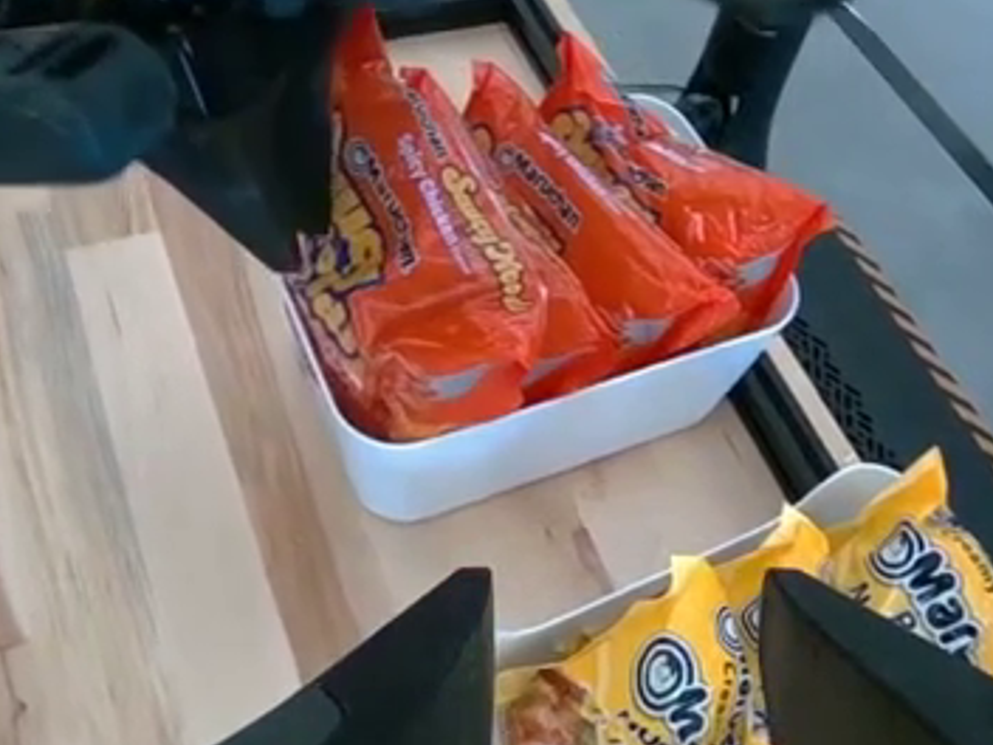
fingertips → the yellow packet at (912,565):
22.3 cm
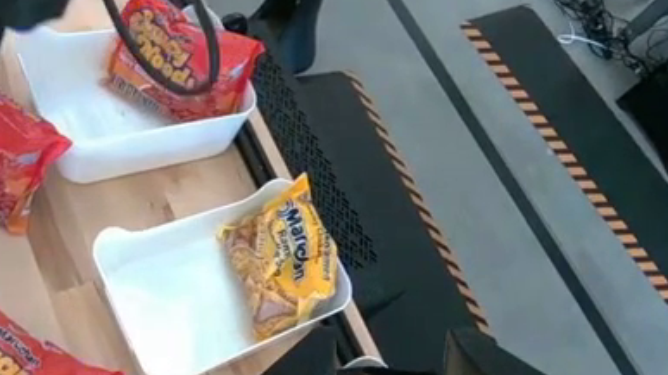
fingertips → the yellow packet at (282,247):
39.1 cm
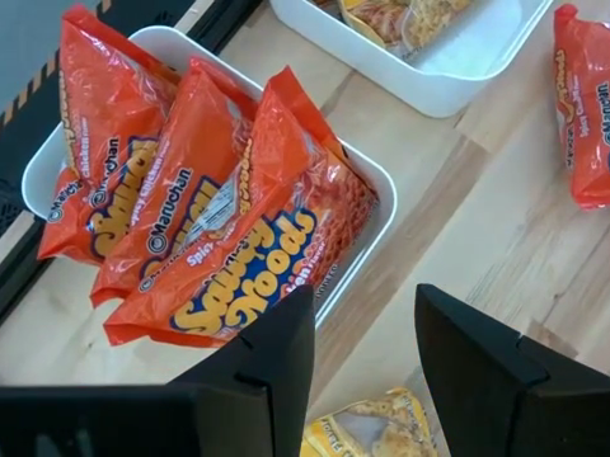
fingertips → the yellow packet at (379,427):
19.4 cm
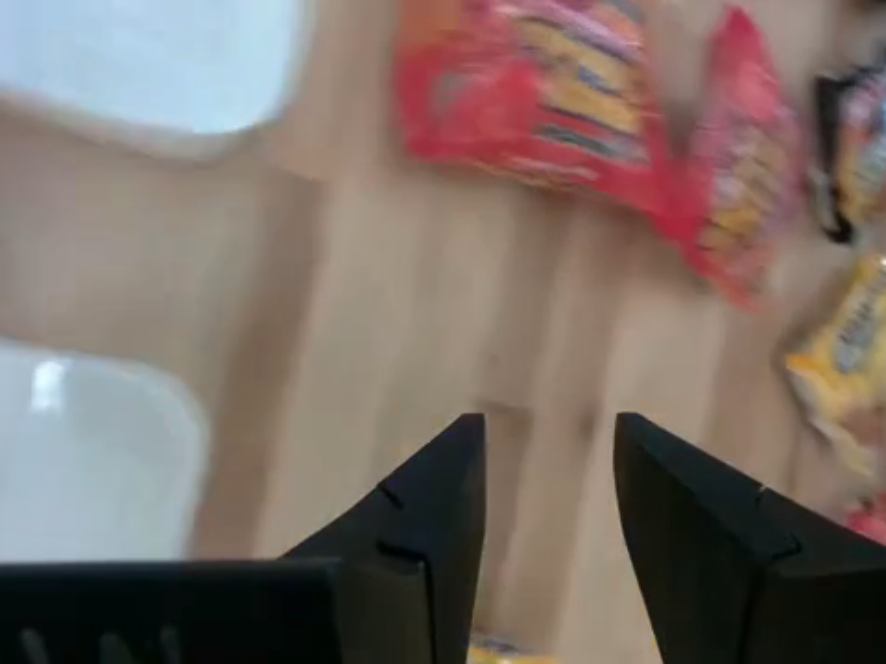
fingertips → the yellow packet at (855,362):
37.8 cm
